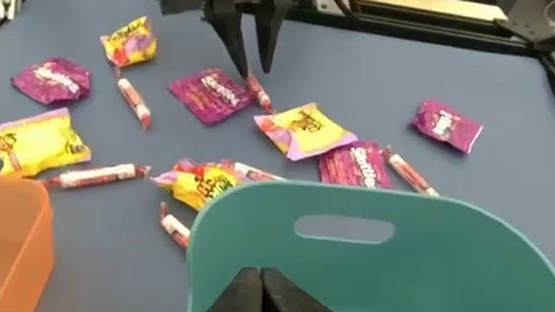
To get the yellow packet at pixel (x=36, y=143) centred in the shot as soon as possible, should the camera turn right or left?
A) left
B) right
A)
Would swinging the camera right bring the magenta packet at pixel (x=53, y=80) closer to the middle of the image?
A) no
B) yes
A)
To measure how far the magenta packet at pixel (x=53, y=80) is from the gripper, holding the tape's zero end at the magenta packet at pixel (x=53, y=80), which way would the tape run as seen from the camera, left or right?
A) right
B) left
A)
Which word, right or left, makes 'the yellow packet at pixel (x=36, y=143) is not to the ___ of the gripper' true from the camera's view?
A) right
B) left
A)
